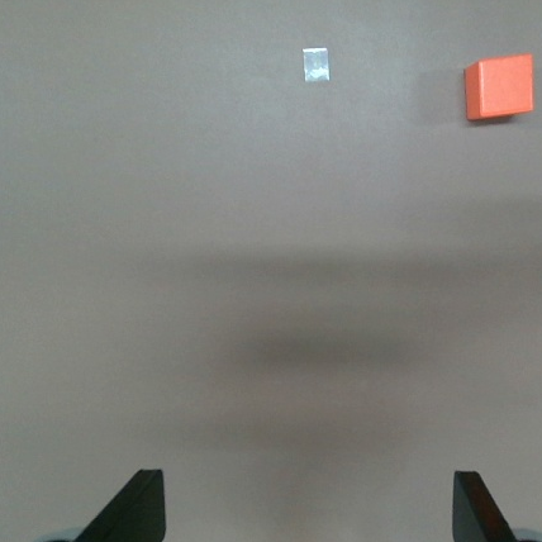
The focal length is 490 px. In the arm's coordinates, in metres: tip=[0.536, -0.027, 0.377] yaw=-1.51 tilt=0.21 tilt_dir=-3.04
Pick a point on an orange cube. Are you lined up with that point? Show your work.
Orange cube: pixel (498, 81)
Going straight down, the gripper lands at: (327, 248)
Error right in the picture ~ 0.161 m
Error up in the picture ~ 0.161 m
Picture right, in the arm's axes = (cos(yaw), sin(yaw)) = (cos(-1.51), sin(-1.51)) = (0.061, -0.998)
Picture up, in the arm's axes = (-sin(yaw), cos(yaw)) = (0.998, 0.061)
Move = error right * picture right + error up * picture up = 0.161 * (0.061, -0.998) + 0.161 * (0.998, 0.061) = (0.170, -0.151) m
New position = tip + move = (0.536, -0.027) + (0.170, -0.151) = (0.706, -0.178) m
Distance to move = sqrt(0.170**2 + (-0.151)**2) = 0.227 m
Lined up (within 0.02 m)? 0.227 >= 0.02, so no
